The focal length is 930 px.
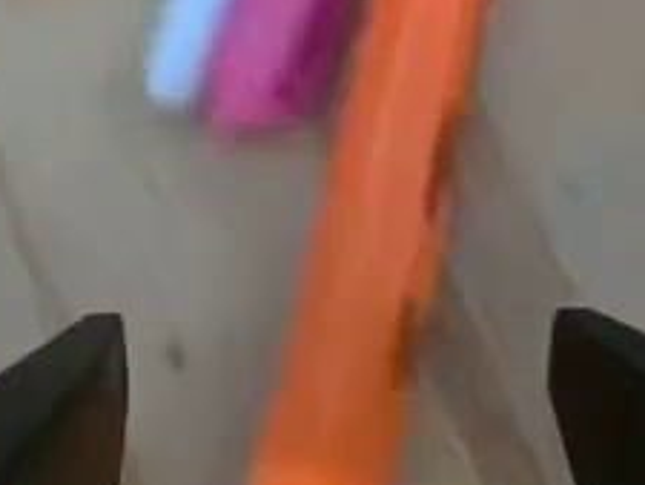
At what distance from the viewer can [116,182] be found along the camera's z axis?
0.443 feet

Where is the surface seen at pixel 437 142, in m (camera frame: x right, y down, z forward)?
(0.014, -0.013, 0.119)

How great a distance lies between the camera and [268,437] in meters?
0.117

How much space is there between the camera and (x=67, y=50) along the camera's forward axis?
13.7 cm

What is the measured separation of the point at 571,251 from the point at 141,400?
6.4 centimetres

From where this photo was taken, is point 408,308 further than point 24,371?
Yes

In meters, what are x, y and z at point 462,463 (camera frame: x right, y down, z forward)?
(0.019, 0.030, 0.131)

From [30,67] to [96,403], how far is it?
6.7cm

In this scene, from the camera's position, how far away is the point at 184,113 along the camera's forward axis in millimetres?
136

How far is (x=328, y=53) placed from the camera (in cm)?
13.2

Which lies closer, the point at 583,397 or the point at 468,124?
the point at 583,397

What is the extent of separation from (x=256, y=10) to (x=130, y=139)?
0.028m

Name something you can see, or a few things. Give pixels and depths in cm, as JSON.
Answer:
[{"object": "orange marker", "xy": [405, 119], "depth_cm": 11.8}]

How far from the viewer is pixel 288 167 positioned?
135 millimetres

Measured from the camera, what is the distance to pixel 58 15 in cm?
13.8

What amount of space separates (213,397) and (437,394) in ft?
0.102

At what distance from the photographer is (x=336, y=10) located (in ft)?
0.431
